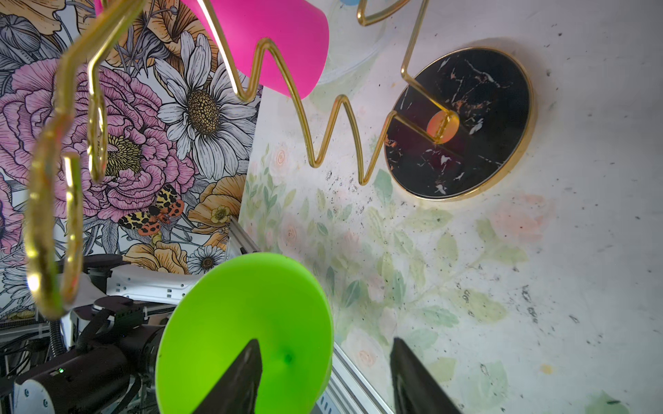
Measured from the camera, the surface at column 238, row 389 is 0.069 m away.
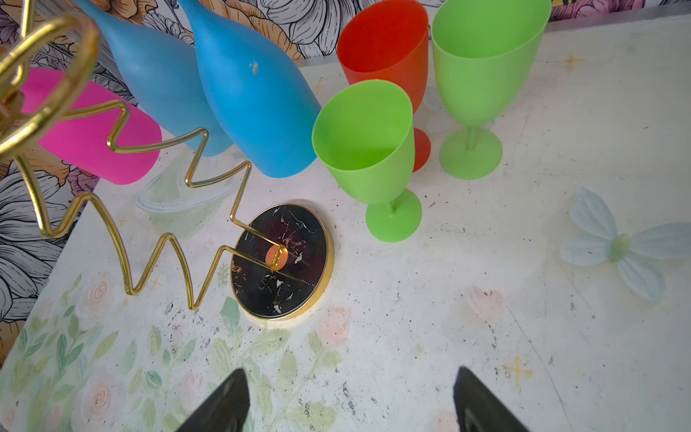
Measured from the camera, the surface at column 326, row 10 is 0.477 m away.
